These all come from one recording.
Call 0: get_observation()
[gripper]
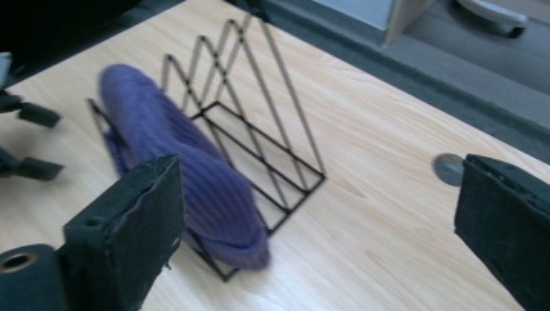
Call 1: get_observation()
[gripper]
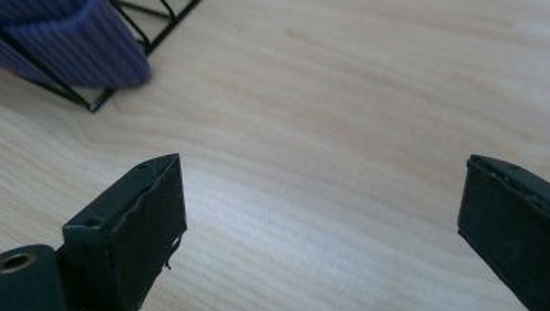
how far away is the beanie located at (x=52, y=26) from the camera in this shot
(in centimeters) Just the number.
18.1
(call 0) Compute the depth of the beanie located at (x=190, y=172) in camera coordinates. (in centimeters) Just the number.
22.1
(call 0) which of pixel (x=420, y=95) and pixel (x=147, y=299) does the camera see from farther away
pixel (x=420, y=95)
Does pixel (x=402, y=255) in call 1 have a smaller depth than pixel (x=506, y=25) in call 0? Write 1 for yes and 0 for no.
1
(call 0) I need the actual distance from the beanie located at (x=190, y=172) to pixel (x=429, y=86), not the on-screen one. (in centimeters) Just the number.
134.5
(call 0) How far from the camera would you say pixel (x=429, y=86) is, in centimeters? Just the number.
133.4
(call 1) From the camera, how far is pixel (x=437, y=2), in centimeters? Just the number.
22.8
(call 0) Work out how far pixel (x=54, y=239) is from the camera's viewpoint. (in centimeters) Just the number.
35.2
